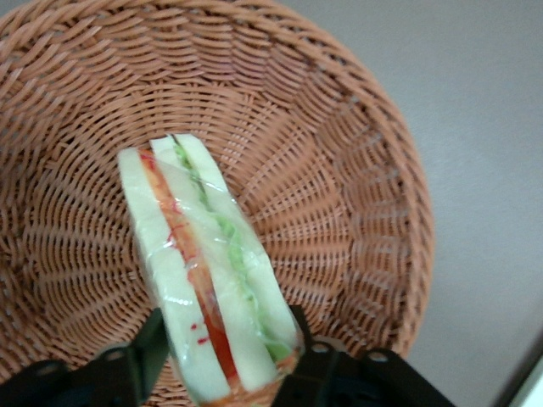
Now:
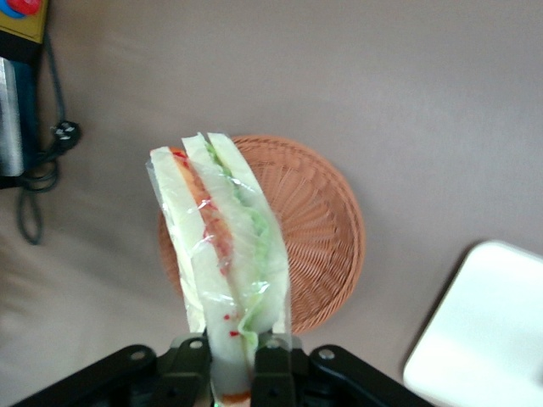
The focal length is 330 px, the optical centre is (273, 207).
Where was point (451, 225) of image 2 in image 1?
out of view
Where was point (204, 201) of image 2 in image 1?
moved
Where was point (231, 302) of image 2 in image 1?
moved
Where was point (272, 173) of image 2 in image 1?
[230, 108]
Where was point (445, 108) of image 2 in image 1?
out of view
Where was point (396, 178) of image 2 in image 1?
[473, 153]
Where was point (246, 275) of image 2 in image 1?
moved
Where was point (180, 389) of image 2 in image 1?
on the gripper
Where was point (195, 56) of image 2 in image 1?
out of view
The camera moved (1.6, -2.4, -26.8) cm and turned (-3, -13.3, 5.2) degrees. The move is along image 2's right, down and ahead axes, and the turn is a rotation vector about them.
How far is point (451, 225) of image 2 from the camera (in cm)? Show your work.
Match in image 1: out of view, so can't triangulate
Estimated depth ~ 46.5 cm
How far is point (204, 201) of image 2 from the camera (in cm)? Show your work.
Match in image 1: it moved, so can't triangulate
Estimated depth ~ 14.4 cm
